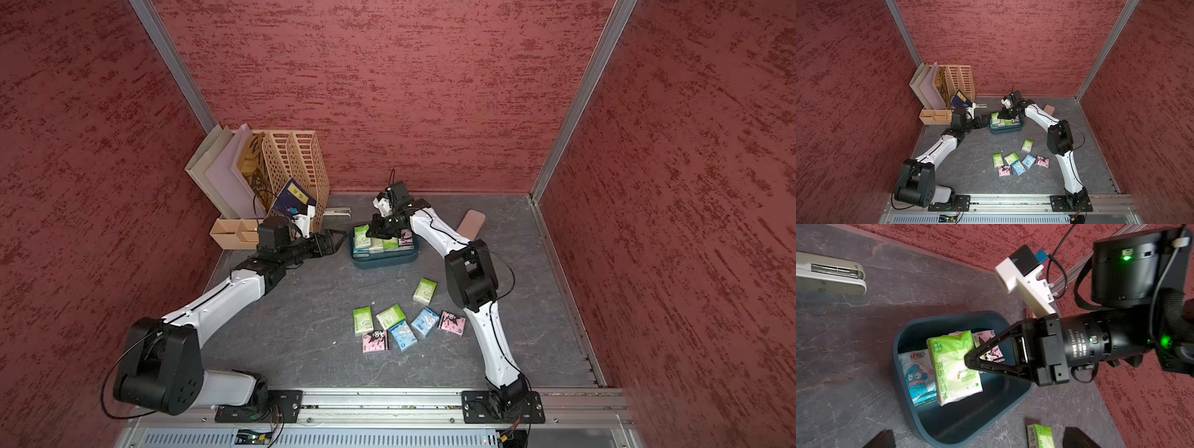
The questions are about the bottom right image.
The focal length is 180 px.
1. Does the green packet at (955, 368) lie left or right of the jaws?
left
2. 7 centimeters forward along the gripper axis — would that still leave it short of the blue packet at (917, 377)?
yes
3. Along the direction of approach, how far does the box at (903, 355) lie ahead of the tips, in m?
0.148 meters
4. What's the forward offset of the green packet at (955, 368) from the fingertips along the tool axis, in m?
0.137 meters
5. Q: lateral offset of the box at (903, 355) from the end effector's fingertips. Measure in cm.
left: 10.5 centimeters
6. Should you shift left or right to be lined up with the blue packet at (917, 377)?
left
